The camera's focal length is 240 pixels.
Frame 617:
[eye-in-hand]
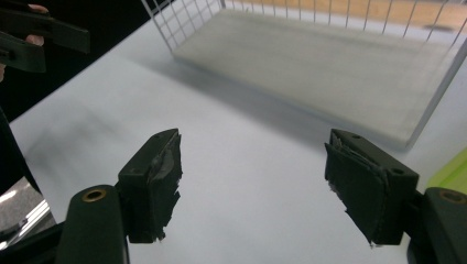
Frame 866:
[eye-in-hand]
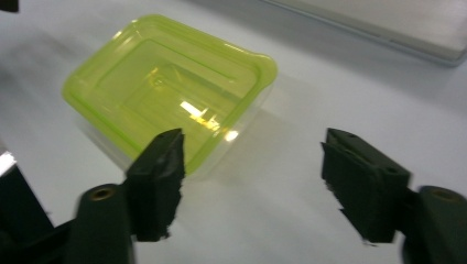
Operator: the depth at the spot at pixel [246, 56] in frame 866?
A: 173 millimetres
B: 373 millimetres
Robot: A
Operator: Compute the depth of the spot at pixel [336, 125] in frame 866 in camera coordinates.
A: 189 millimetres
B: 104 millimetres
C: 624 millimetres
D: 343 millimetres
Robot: A
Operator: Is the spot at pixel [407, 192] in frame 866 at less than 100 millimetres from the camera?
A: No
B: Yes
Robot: B
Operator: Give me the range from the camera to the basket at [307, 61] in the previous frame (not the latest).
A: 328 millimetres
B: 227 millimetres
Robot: A
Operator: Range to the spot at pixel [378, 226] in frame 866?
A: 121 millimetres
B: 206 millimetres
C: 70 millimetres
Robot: C
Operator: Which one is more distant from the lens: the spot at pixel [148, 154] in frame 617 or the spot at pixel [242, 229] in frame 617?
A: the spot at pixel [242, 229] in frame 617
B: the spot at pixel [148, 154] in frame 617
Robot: A
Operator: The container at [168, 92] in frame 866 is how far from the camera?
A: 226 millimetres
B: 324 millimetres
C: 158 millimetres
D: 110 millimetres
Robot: A
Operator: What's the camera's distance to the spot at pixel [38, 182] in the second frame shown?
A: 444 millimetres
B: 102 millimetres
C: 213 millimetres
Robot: C
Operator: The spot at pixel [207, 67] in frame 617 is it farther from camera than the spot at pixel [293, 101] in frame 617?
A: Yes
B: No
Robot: A
